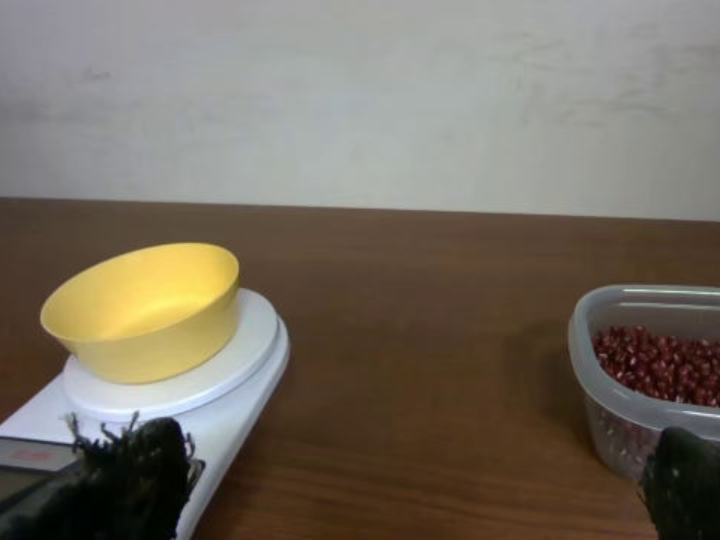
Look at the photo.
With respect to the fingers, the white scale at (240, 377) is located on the left.
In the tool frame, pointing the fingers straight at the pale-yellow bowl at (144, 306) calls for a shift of 21.3 cm to the left and 10.7 cm down.
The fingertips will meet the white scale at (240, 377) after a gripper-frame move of 12.0 cm to the left, 12.5 cm down and 18.7 cm forward.
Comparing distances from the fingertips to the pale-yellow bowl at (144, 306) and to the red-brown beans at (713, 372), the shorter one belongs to the red-brown beans.
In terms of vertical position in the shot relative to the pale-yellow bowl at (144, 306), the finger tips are further down.
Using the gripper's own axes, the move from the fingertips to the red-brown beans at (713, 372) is 17.4 cm to the right, 10.7 cm down and 16.9 cm forward.
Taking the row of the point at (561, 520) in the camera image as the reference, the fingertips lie above it.
